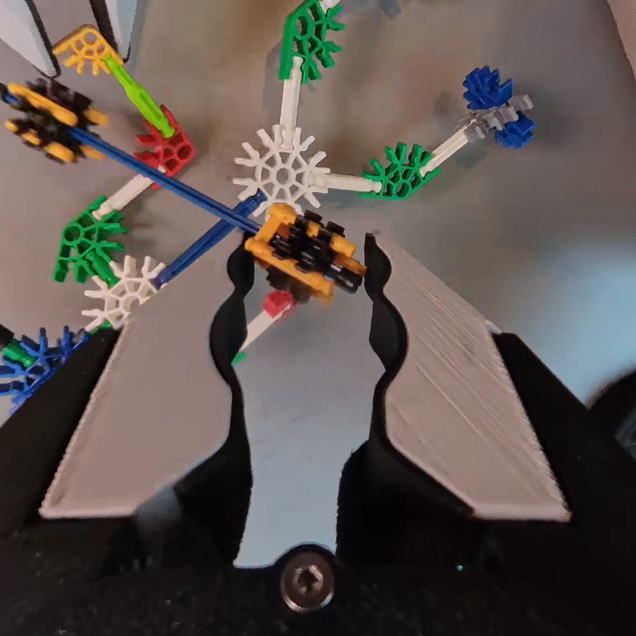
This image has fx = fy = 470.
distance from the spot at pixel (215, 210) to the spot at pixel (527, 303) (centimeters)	19.1
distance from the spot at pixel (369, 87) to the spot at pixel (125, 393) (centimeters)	18.0
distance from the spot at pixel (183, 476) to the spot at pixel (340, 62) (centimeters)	19.0
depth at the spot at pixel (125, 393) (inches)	3.2
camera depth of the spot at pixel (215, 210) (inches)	6.5
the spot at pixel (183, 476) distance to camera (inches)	2.7
